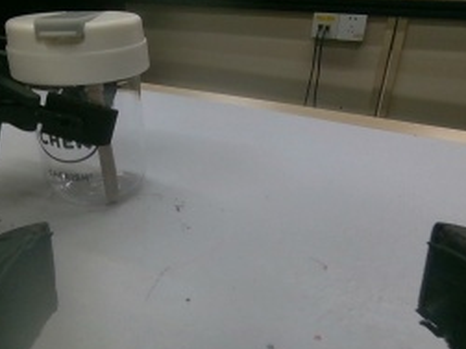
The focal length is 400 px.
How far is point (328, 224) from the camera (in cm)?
26.3
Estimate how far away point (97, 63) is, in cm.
22.3
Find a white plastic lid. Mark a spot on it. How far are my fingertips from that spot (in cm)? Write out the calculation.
Where the fingertips would meet: pixel (232, 235), depth ≈ 11.2 cm
White plastic lid: pixel (73, 48), depth ≈ 21.5 cm
Forward = object depth − fingertip depth = 21.5 − 11.2 = 10.3 cm
Right of the fingertips ≈ -7.8 cm
Down from the fingertips ≈ -9.4 cm
Straight-line distance = √(forward² + right² + down²) = √(10.3² + (-7.8)² + (-9.4)²) = 16.0 cm
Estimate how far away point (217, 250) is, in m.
0.238
